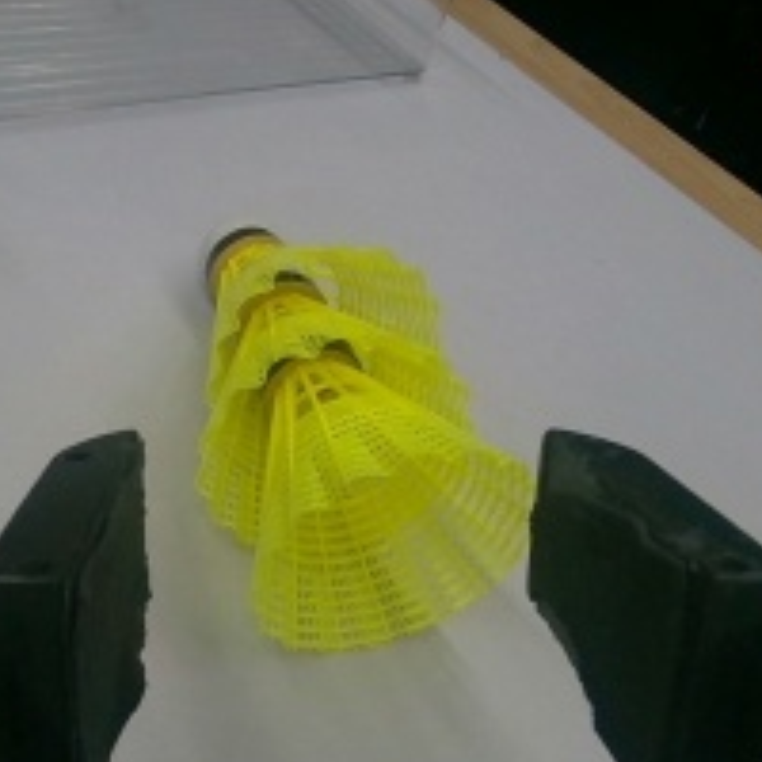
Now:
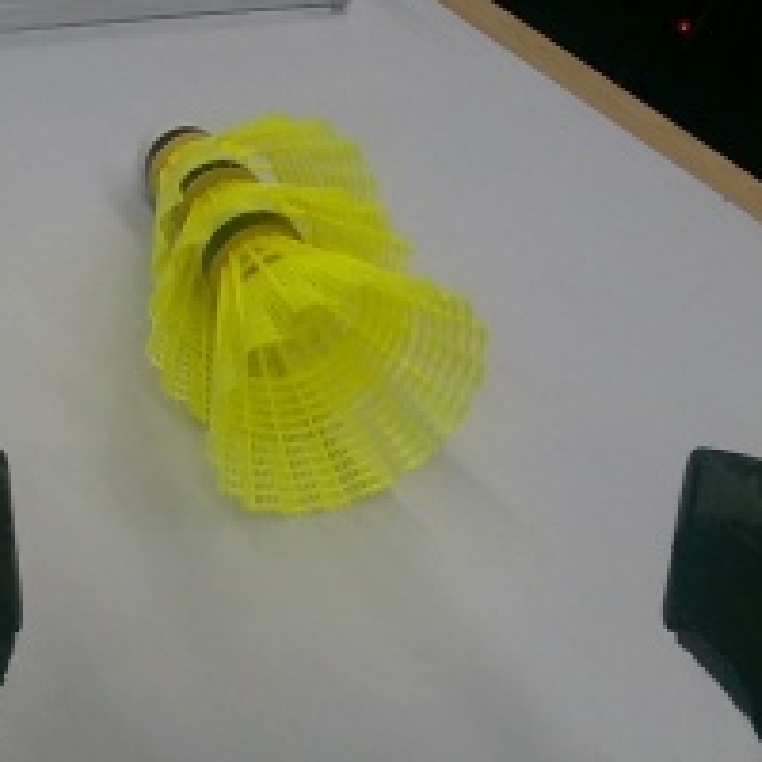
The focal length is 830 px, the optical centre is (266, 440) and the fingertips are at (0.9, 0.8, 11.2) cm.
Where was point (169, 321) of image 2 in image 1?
[220, 444]
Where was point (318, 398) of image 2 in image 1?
[368, 525]
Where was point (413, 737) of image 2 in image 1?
out of view
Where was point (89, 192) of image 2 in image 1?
[149, 283]
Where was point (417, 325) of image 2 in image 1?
[472, 467]
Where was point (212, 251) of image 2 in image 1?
[269, 376]
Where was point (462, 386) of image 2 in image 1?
[515, 532]
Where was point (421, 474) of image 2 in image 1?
[468, 612]
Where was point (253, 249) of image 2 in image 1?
[309, 378]
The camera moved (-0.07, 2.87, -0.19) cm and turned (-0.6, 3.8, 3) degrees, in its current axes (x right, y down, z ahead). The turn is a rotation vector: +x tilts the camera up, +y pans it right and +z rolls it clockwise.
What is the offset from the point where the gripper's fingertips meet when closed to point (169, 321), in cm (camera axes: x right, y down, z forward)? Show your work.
Same point in image 1: (220, 444)
Lens distortion: small
Corrected for the turn = (220, 444) rotated by (0.6, -3.8, -3) degrees = (165, 439)
Disparity in y = 439 - 321 = 118 px
Pixels from centre = 439 - 440 = -1 px
Depth = (focal length × move down - pixels from centre × move ahead) / disparity = (830 × 2.87 - (-1) × (-0.19)) / 118 = (2382.1 - 0.19) / 118 = 2381.91 / 118 = 20.2 cm
Right of the camera = (x - centre x) × depth / focal length = (169 - 266) × 20.2 / 830 = -2.4 cm
Down from the camera = (y - centre y) × depth / focal length = (321 - 440) × 20.2 / 830 = -2.9 cm
From the fingertips = (right, down, depth) - fingertips = (-2.4, -2.9, 20.2) - (0.9, 0.8, 11.2) = (-3.3, -3.7, 9.0) cm
Would closing now pinch that exact spot? no
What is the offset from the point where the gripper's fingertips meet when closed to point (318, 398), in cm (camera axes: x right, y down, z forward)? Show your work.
Same point in image 1: (368, 525)
Lens distortion: small
Corrected for the turn = (368, 525) rotated by (0.6, -3.8, -3) degrees = (316, 512)
Disparity in y = 512 - 398 = 114 px
Pixels from centre = 512 - 440 = 72 px
Depth = (focal length × move down - pixels from centre × move ahead) / disparity = (830 × 2.87 - 72 × (-0.19)) / 114 = (2382.1 - (-13.68)) / 114 = 2395.78 / 114 = 21.0 cm
Right of the camera = (x - centre x) × depth / focal length = (318 - 266) × 21.0 / 830 = 1.3 cm
Down from the camera = (y - centre y) × depth / focal length = (398 - 440) × 21.0 / 830 = -1.1 cm
From the fingertips = (right, down, depth) - fingertips = (1.3, -1.1, 21.0) - (0.9, 0.8, 11.2) = (0.4, -1.9, 9.8) cm
Would closing now pinch that exact spot? no
